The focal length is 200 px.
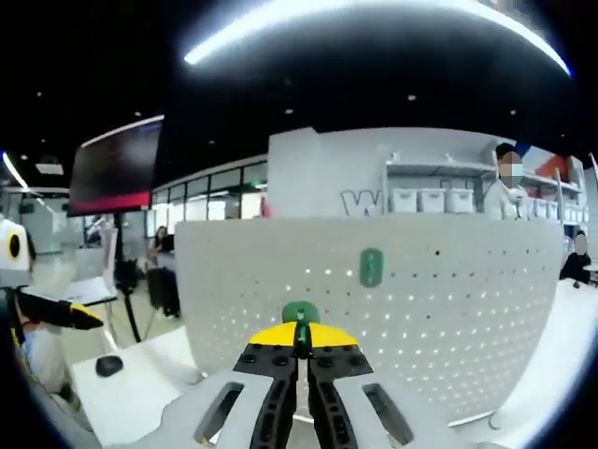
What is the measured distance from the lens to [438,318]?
180 mm

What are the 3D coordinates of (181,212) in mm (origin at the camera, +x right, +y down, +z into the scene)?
(-3399, -525, 4822)

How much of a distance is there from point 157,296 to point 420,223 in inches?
114.43

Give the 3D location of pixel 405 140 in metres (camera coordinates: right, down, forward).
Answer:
(1.462, -1.282, 2.315)

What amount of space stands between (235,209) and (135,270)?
2.608 m

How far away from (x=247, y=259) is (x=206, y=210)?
4.850 meters

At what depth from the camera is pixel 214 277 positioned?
30.3 cm

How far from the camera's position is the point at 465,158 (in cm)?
194.9

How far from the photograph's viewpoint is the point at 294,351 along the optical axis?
76 millimetres

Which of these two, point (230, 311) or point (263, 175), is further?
point (263, 175)

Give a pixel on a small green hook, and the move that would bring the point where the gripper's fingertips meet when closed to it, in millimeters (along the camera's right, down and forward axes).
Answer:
[302,313], offset (-11, -1, -5)

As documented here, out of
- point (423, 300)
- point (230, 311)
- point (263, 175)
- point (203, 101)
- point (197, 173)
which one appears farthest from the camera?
point (197, 173)

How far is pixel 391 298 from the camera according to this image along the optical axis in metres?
0.203

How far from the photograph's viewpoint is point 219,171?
433.0cm

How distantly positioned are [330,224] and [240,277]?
15.5 cm

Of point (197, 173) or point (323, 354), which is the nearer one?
point (323, 354)

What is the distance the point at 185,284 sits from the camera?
0.340 m

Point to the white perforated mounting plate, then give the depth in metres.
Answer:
(449,309), 0.174 metres

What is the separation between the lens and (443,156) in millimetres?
2099
